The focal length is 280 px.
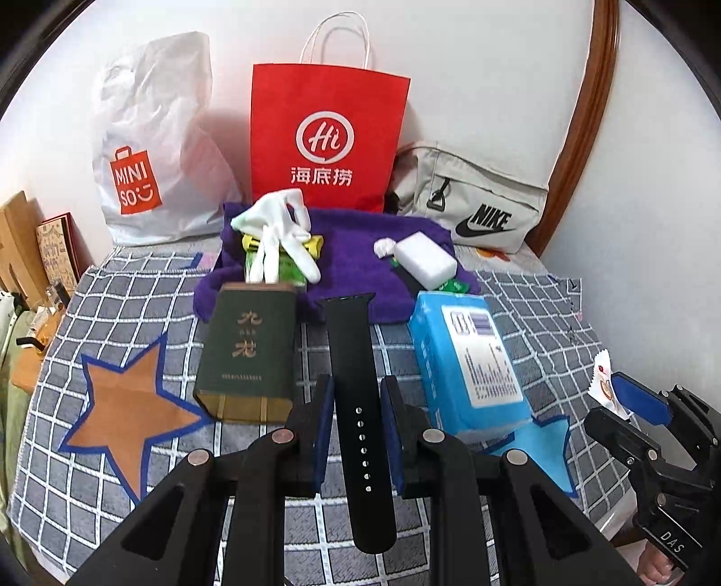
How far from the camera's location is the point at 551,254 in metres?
0.63

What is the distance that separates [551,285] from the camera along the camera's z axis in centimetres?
47.5

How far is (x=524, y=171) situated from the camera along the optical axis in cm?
53.6

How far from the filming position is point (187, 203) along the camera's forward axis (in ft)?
1.05

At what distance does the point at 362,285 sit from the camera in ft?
1.20

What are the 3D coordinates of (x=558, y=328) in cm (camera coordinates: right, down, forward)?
(34.8, 2.6, 38.4)

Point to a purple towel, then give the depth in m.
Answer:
(361, 239), 0.438 m

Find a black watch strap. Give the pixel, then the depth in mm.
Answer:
[356, 343], 135 mm

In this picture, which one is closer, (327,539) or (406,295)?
(327,539)

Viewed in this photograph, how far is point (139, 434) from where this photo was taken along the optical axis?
0.18 m

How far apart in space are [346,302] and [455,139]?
533mm

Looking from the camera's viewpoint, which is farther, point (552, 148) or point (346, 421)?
point (552, 148)

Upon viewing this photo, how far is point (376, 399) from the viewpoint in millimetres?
121

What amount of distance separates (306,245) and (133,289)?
0.26 meters

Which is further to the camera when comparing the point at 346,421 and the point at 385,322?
the point at 385,322

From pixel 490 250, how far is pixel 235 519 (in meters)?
0.59

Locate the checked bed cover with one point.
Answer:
(113, 316)

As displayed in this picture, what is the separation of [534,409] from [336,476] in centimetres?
24.6

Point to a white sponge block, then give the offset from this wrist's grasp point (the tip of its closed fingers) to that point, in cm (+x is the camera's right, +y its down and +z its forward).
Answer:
[426,259], offset (9.4, -10.5, 22.4)

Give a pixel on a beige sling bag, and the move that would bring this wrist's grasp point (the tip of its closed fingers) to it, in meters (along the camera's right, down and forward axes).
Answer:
[478,199], offset (0.220, -0.240, 0.303)

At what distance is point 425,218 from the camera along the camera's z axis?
45.6 cm

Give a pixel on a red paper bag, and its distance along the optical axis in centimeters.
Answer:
(329,135), 34.7 centimeters

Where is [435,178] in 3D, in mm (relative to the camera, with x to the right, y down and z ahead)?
(139, -237, 433)
